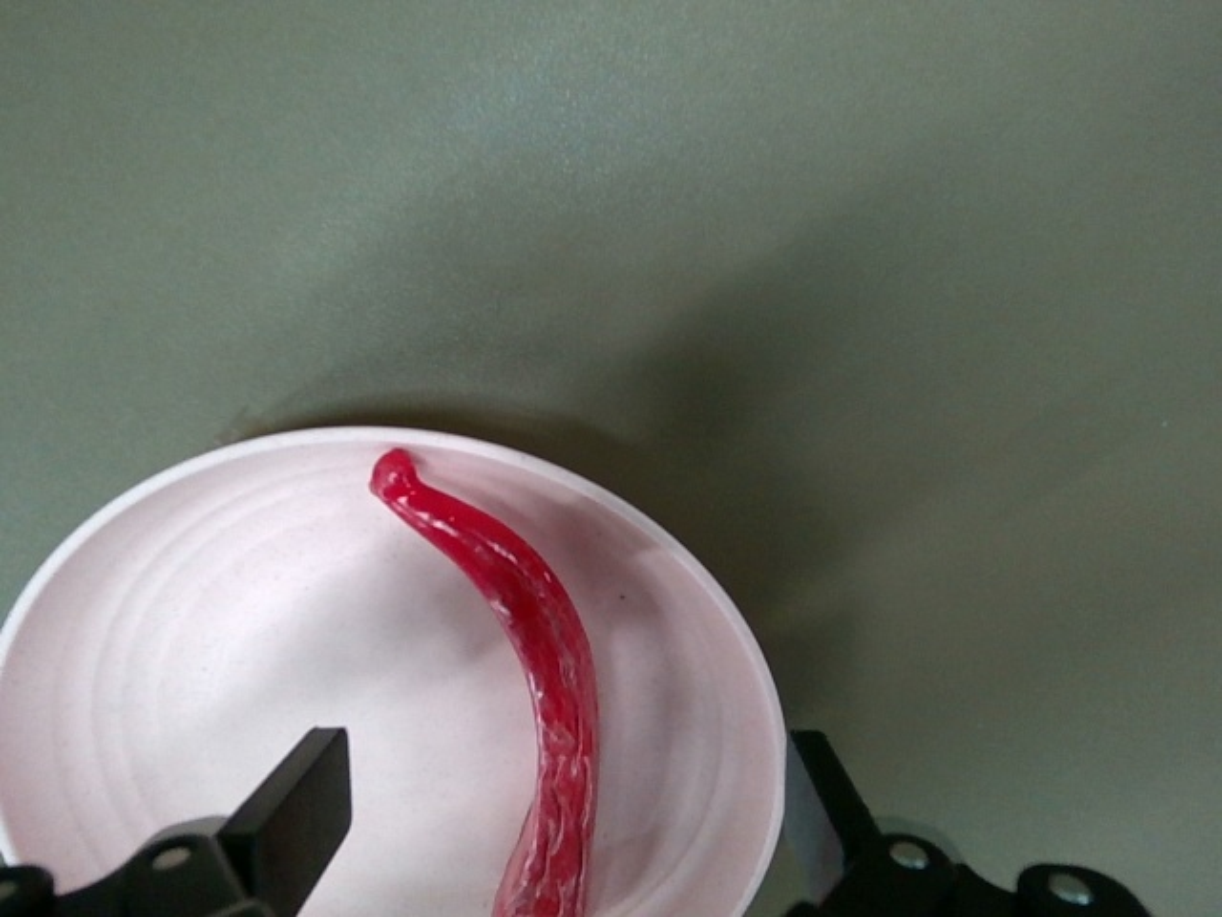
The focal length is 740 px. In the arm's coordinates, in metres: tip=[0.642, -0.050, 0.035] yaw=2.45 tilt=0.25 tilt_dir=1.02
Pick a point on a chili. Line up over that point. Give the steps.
Chili: at (560, 673)
Going straight down, the gripper lands at: (572, 689)
Gap right in the image ≈ -0.003 m
Gap up in the image ≈ 0.005 m
Image right, in the arm's axes = (cos(yaw), sin(yaw)) = (cos(2.45), sin(2.45)) = (-0.770, 0.638)
Image up, in the arm's axes = (-sin(yaw), cos(yaw)) = (-0.638, -0.770)
Move = gap right · image right + gap up · image up = -0.003 · (-0.770, 0.638) + 0.005 · (-0.638, -0.770) = (-0.001, -0.006) m
Goal = tip + move = (0.642, -0.050) + (-0.001, -0.006) = (0.641, -0.056) m
Distance to move = √((-0.001)² + (-0.006)²) = 0.006 m
Already lined up (within 0.02 m)? 0.006 < 0.02, so yes
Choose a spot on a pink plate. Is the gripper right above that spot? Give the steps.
Pink plate: at (174, 612)
Going straight down, the gripper lands at: (572, 689)
Gap right in the image ≈ -0.100 m
Gap up in the image ≈ 0.019 m
Image right, in the arm's axes = (cos(yaw), sin(yaw)) = (cos(2.45), sin(2.45)) = (-0.770, 0.638)
Image up, in the arm's axes = (-sin(yaw), cos(yaw)) = (-0.638, -0.770)
Move = gap right · image right + gap up · image up = -0.100 · (-0.770, 0.638) + 0.019 · (-0.638, -0.770) = (0.065, -0.078) m
Goal = tip + move = (0.642, -0.050) + (0.065, -0.078) = (0.707, -0.128) m
Distance to move = √(0.065² + (-0.078)²) = 0.102 m
Lined up (within 0.02 m)? 0.102 ≥ 0.02, so no
